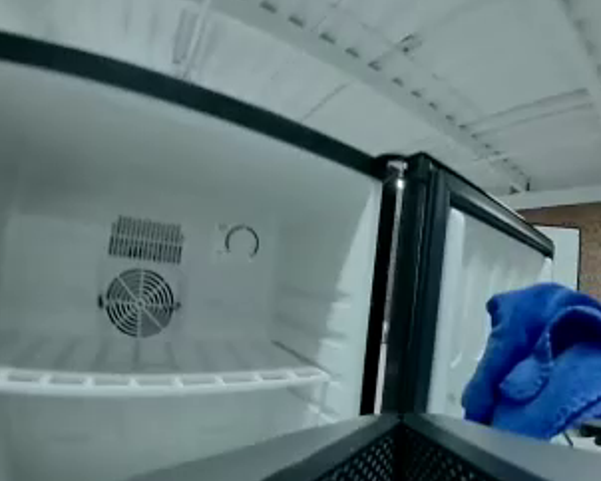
Q: Would you say the spot at pixel (343, 46) is behind the spot at pixel (367, 92), depth-wise, from the camera's view?
A: no
Q: If I'm looking through this camera, how far away is the spot at pixel (200, 56)? Give it in m. No need to be exact.
A: 2.66 meters
Q: I want to know how far the spot at pixel (484, 281) is from the camera. Give it in m. No need to be exact.
A: 0.30 meters
Q: The spot at pixel (518, 251) or the spot at pixel (400, 207): which one is farther away from the camera?
A: the spot at pixel (518, 251)
Q: How far away does the spot at pixel (452, 356) sit from the point where this was shot? Give it in m. No need to be exact.
A: 0.26 meters
